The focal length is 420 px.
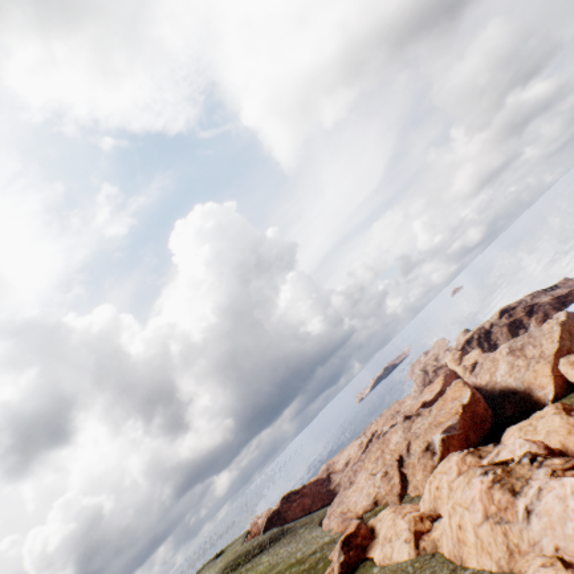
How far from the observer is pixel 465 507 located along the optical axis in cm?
3834

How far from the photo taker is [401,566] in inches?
1737

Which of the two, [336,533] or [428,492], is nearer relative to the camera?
[428,492]

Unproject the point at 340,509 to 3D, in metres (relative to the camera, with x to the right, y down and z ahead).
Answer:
(9.57, 42.20, 80.49)

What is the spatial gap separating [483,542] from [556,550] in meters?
6.48

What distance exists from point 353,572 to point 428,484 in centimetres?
1407

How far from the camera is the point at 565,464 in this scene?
3529 centimetres

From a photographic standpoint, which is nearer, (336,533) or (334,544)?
(334,544)

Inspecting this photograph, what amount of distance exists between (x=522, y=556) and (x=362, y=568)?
24745 millimetres

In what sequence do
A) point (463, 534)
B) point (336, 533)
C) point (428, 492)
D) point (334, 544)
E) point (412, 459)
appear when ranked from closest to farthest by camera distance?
1. point (463, 534)
2. point (428, 492)
3. point (334, 544)
4. point (336, 533)
5. point (412, 459)

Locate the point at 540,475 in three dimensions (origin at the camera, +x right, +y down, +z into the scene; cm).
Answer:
(1978, 1498, 3497)

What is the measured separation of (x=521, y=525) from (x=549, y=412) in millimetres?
29401

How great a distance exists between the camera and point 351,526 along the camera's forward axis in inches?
2484

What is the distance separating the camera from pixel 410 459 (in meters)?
77.3

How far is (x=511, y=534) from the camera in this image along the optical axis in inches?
1347

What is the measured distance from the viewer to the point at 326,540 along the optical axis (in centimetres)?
6933

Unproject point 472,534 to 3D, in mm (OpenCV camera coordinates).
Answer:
(15599, 21251, 37266)

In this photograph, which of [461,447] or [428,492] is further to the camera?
[461,447]

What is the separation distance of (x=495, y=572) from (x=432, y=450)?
122ft

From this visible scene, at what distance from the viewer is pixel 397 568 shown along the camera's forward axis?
44.3 m

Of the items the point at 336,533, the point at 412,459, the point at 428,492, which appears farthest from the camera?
the point at 412,459

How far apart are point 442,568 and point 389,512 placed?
19543 mm

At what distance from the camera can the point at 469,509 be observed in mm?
37846
